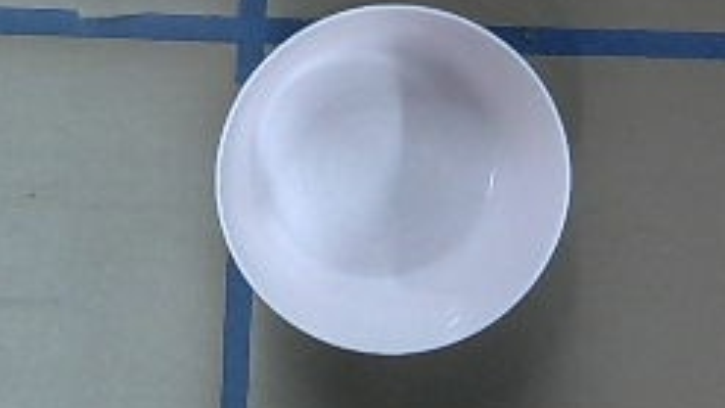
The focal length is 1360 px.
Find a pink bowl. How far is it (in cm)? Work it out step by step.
Position in the image: (397, 174)
Edges: (215, 180), (570, 180)
Span in pixels = 570 - 215 = 355 px
Physical span ≈ 12.0 cm
Distance = focal length * physical span / span in pixels = 1360 * 12.0 / 355 = 46.0 cm
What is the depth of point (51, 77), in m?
0.501
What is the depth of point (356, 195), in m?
0.501
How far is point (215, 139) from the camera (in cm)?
50.3
